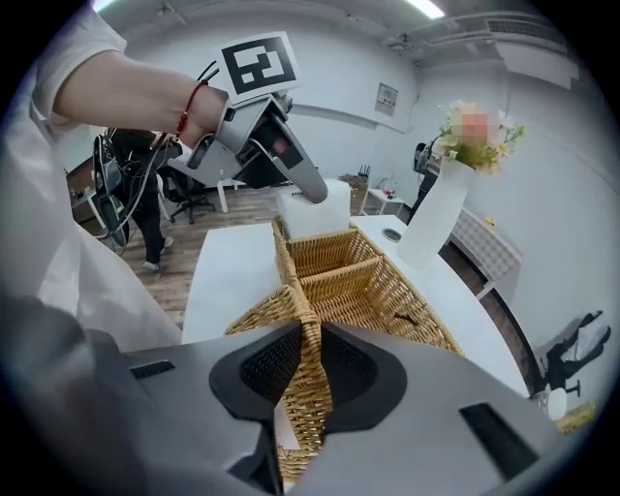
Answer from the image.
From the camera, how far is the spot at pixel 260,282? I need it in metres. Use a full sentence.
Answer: Looking through the camera, the spot at pixel 260,282 is about 0.243m away.
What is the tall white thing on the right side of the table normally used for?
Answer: Holding flowers
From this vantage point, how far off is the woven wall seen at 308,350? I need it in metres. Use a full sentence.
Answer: The camera depth at the woven wall seen at 308,350 is 0.100m.
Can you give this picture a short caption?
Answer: Gripper holding a wicker basket on a white table
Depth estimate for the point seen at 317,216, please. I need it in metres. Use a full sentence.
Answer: The distance between the lens and the point seen at 317,216 is 0.189m.
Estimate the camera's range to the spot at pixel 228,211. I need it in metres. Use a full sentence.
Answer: From the look of it, the spot at pixel 228,211 is 1.914m from the camera.
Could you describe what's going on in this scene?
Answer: A gripper in the foreground is closed around part of a woven basket on a white table, while a person's arm reaches in with another handheld device carrying a black-and-white marker. A white vase of flowers stands on the table. Behind it is a pale-walled room with other people and some furniture.
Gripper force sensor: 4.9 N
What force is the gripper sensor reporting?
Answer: 4.9 N
